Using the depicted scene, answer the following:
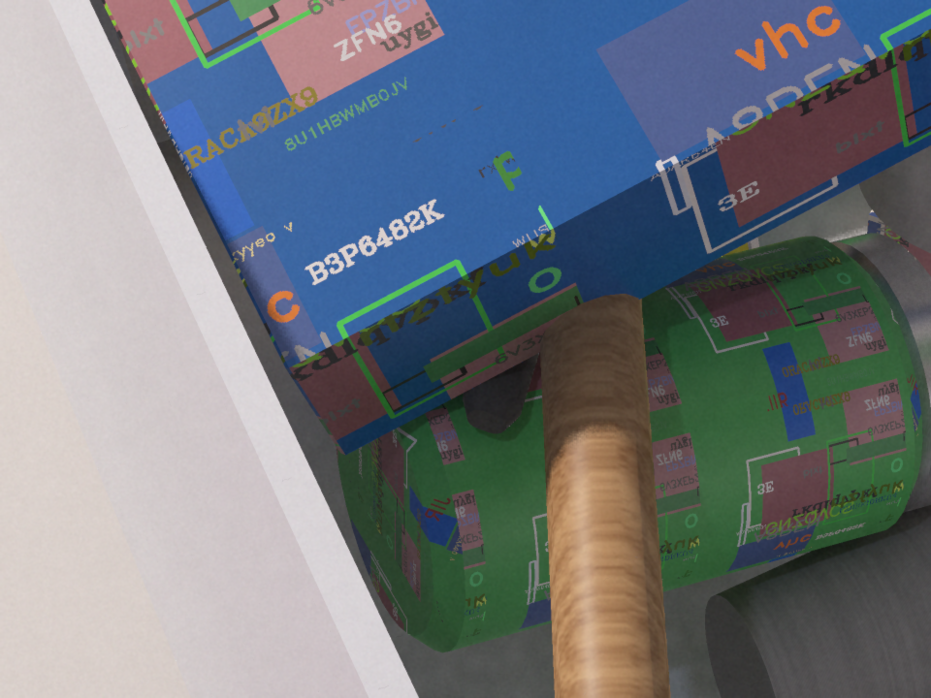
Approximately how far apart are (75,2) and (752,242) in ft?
0.874

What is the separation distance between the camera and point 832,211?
1006mm

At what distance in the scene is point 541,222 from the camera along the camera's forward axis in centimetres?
70.6

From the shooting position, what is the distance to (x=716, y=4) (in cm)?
71.9

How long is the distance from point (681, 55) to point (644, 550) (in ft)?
0.374

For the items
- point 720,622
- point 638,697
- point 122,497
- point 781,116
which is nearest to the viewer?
point 638,697

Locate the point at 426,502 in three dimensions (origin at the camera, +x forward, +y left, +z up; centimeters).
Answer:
(76.0, 0.9, -3.7)

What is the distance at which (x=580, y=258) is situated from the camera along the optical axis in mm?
723

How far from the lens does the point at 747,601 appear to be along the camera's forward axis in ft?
2.698

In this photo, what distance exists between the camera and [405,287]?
70.7cm

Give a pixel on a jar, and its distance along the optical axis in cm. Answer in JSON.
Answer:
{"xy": [737, 441], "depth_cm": 78.0}

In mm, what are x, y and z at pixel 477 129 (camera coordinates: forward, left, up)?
(719, -3, 50)

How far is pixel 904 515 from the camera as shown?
0.840 meters

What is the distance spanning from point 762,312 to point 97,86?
0.180 m

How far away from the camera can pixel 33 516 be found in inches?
36.66

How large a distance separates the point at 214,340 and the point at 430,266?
0.059m

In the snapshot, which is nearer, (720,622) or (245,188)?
(245,188)
